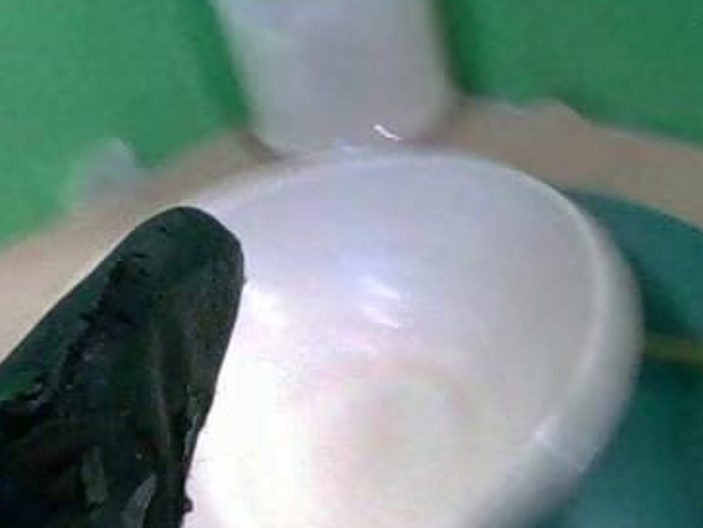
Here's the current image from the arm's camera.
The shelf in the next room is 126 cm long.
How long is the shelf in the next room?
The shelf in the next room is 126 cm long.
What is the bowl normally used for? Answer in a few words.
Holding or serving food
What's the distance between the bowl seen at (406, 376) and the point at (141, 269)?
About 16.8 centimeters
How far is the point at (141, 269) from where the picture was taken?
About 8.1 centimeters
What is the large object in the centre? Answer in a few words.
A shiny white bowl
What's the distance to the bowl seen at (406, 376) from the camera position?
About 24.2 centimeters
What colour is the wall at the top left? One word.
Green
